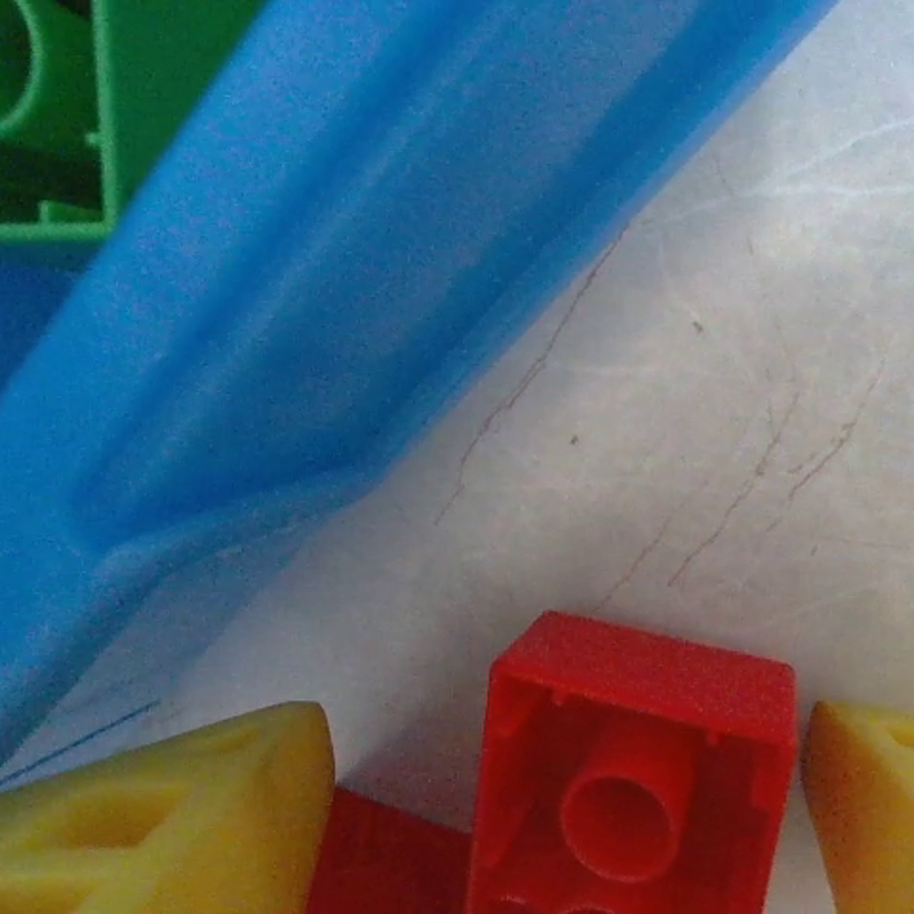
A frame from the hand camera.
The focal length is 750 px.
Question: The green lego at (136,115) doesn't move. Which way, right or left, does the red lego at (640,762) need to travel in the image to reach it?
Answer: Left

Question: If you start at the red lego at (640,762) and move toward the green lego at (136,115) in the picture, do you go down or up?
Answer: Up

